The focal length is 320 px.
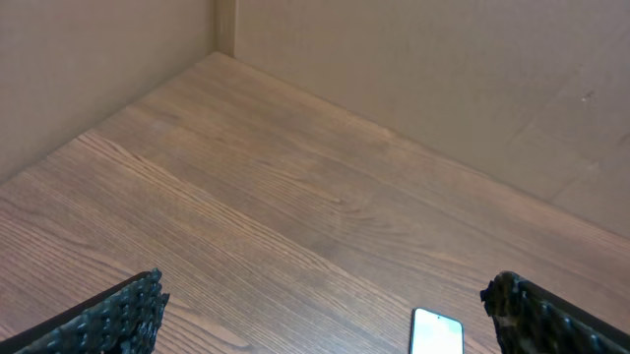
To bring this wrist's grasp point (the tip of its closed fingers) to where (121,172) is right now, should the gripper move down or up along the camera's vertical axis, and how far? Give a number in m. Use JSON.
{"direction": "up", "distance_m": 0.044}

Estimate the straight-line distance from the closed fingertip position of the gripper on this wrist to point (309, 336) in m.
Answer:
0.385

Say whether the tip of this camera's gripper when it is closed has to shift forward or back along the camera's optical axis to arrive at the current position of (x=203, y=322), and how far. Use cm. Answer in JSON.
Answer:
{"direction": "forward", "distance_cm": 32.7}

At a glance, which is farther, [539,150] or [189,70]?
[189,70]

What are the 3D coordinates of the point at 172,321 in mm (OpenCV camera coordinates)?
(-187, 187, 415)

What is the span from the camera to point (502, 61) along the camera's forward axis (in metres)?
0.562

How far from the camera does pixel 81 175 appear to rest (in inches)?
20.62

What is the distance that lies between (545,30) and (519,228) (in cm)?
35.8

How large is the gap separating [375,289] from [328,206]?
6.36 inches

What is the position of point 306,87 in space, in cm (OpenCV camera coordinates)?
(-2.3, -22.1, 77.5)

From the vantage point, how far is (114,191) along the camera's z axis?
20.35 inches

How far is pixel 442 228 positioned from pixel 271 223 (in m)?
0.315

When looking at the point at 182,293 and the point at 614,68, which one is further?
the point at 614,68

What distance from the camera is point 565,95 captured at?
55.2 centimetres

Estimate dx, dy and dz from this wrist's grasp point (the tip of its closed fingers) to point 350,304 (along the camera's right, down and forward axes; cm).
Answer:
(5.3, 15.3, 37.7)

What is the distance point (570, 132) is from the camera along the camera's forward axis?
58.7 centimetres

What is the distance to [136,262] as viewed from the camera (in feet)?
1.489

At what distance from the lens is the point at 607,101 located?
0.533 m

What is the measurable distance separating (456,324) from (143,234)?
0.492 m

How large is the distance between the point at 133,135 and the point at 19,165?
172mm

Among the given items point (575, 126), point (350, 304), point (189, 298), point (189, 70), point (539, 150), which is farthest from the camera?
point (189, 70)

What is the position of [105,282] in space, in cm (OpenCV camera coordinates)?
(-28.5, 14.1, 42.9)

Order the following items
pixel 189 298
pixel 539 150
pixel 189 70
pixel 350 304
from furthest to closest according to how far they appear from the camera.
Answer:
pixel 189 70 > pixel 539 150 > pixel 350 304 > pixel 189 298

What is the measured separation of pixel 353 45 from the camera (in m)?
0.662

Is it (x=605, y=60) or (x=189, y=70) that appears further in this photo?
(x=189, y=70)

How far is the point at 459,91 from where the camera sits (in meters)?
0.627

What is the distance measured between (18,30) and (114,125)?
198mm
